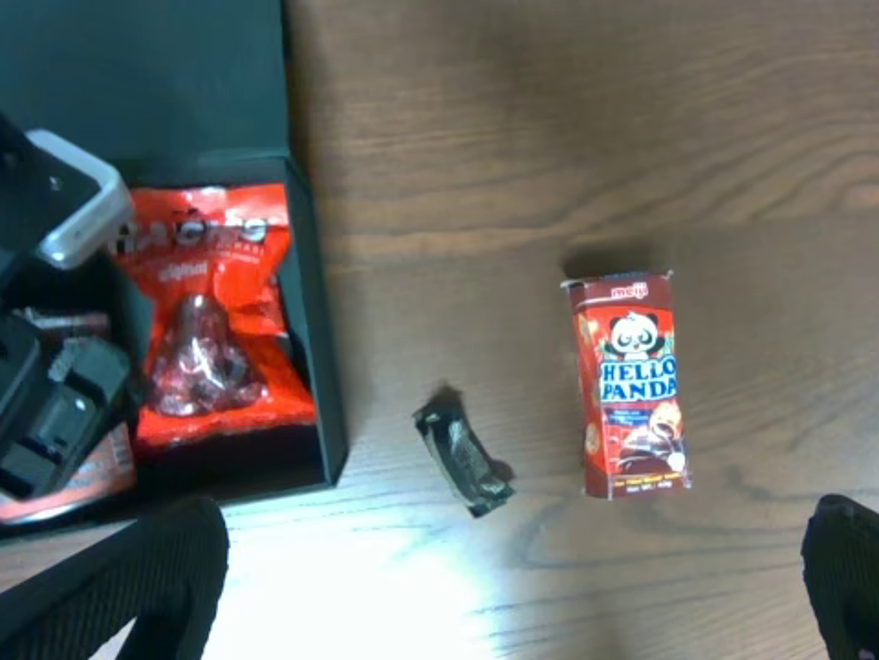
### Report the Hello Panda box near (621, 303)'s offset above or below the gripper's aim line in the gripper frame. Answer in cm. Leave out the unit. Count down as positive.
7.2

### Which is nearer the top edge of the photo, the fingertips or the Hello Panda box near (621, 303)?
The Hello Panda box near (621, 303).

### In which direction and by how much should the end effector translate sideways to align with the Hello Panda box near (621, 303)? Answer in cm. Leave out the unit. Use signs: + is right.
6.7

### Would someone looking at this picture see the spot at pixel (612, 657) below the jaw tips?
Yes.

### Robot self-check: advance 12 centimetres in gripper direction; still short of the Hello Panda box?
Yes.

